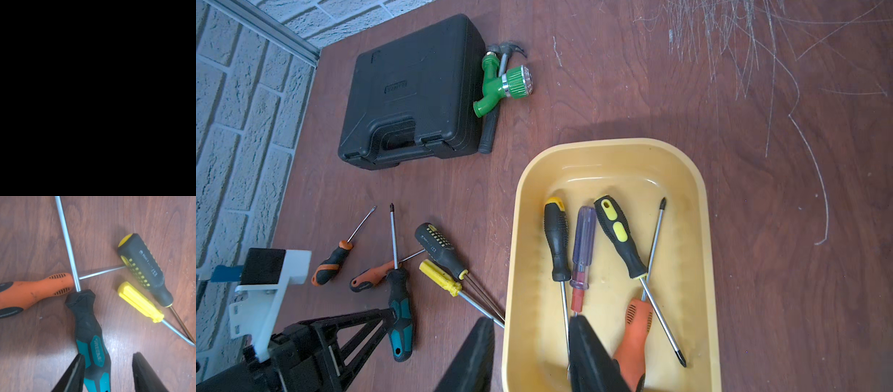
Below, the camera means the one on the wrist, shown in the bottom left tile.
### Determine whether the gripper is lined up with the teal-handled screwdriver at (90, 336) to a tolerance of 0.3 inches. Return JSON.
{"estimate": false}

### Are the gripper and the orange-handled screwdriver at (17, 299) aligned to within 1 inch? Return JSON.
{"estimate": false}

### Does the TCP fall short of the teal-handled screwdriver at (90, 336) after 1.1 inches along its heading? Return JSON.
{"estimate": false}

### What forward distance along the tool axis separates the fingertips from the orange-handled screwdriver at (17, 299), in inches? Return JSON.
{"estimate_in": 0.7}

